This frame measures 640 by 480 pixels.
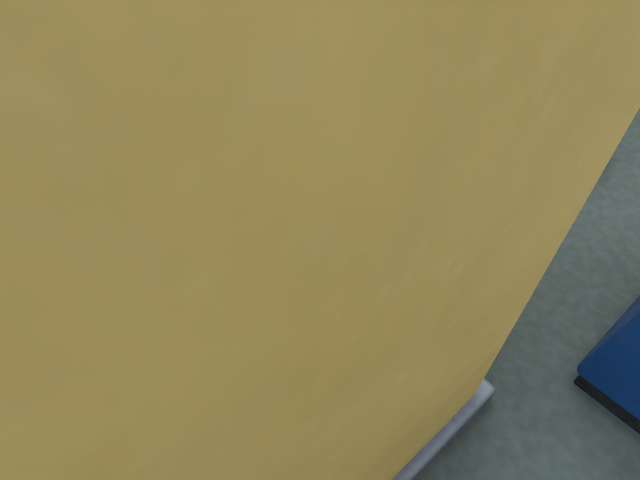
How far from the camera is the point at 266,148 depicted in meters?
0.117

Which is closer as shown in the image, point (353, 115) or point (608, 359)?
point (353, 115)

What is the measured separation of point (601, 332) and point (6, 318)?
1.960 meters

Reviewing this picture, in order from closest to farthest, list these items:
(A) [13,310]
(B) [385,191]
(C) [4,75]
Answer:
(C) [4,75], (A) [13,310], (B) [385,191]

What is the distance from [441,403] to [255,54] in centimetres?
90.1

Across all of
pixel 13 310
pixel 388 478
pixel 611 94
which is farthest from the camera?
pixel 388 478

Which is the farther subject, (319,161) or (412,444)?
(412,444)

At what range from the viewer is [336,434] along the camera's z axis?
0.387m

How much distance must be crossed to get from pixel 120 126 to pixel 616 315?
2.024m

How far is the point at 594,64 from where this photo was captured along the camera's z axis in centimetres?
24.5

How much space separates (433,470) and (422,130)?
59.78 inches

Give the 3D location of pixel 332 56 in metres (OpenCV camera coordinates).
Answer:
(0.004, -0.060, 0.113)

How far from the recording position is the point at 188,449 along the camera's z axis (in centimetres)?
20.1

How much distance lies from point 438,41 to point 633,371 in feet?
4.610

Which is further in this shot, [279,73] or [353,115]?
[353,115]

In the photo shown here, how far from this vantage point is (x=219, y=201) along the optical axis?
118 millimetres

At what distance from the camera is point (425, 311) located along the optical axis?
0.331m

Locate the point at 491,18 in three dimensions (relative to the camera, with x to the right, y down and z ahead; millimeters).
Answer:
(75, -97, 150)

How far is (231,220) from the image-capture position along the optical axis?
0.411ft

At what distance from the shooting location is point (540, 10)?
0.169 m

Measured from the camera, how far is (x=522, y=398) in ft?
4.591

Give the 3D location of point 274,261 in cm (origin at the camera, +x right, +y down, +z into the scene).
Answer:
(-2.0, 1.0, 15.3)
